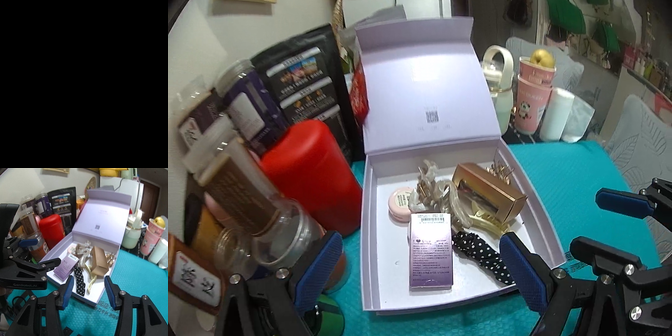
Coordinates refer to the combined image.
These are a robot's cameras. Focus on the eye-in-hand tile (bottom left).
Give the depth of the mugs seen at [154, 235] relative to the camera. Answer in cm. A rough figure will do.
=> 23 centimeters.
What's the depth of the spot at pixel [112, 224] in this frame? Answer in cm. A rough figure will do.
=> 30 centimeters.
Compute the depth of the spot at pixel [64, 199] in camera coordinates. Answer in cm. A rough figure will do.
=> 31 centimeters.
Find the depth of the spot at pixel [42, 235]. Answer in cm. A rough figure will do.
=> 28 centimeters.
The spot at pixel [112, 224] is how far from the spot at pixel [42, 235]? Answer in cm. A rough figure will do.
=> 29 centimeters.
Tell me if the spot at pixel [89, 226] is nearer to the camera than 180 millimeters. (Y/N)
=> N.
